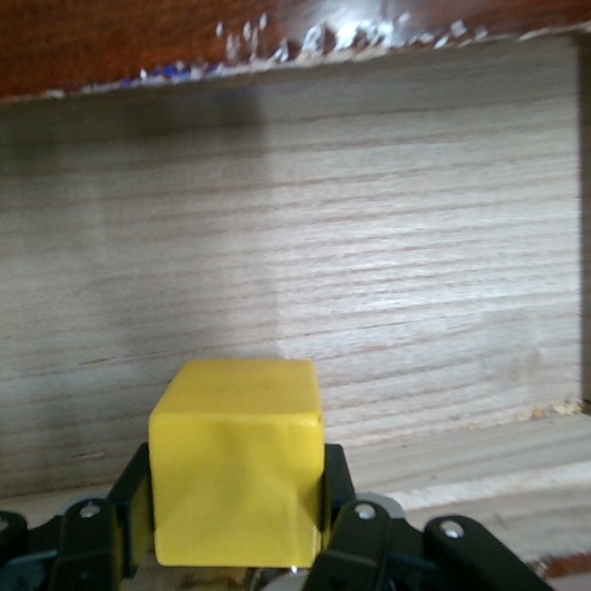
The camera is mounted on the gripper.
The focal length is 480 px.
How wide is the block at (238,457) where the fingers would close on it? Maybe 50 millimetres.
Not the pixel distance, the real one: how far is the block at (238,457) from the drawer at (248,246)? Around 89 millimetres, point to point.
